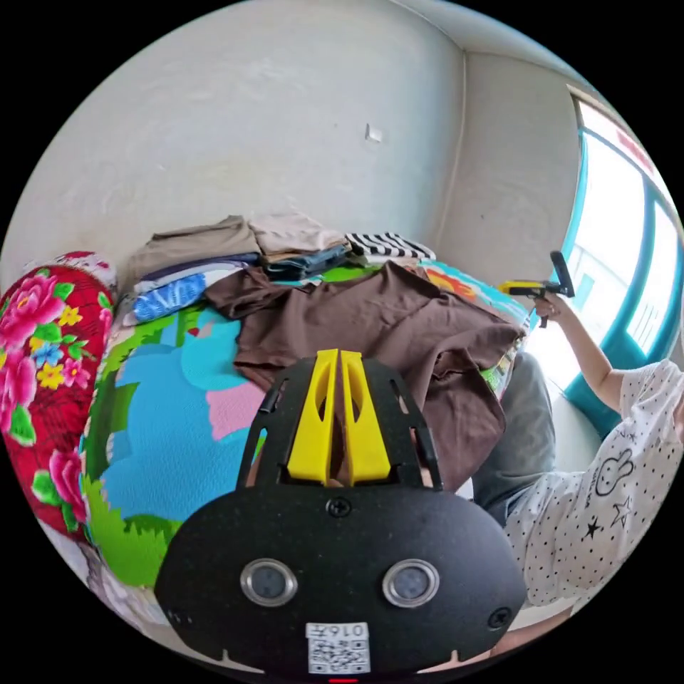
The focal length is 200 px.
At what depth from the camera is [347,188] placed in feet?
3.592

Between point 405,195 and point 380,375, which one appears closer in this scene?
point 380,375

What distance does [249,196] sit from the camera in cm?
80.3

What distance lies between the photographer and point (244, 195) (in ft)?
2.572

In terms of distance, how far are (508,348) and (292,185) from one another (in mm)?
1284

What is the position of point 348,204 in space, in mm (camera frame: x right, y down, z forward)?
(32, -994, 1181)

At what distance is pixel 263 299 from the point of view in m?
0.587

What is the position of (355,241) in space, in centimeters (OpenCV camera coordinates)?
(6.8, -61.7, 106.4)

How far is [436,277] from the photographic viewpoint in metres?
0.967

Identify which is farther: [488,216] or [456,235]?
[456,235]

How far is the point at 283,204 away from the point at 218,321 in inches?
33.19

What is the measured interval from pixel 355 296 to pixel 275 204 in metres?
0.797

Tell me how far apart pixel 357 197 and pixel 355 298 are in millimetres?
1032

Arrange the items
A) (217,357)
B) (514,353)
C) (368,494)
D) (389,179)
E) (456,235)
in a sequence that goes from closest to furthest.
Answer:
(368,494), (217,357), (514,353), (389,179), (456,235)

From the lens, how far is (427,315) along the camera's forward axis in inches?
23.32

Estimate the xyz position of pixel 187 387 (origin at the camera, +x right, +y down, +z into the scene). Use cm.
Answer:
(-33.4, 8.3, 34.7)

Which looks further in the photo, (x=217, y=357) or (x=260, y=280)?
(x=260, y=280)

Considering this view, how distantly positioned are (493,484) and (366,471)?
0.771 meters

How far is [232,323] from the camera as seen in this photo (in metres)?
0.533

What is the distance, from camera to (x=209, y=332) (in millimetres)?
494

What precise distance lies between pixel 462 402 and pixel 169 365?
0.679 meters

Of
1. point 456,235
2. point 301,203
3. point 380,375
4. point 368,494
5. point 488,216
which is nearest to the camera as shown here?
point 368,494

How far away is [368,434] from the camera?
0.072 m
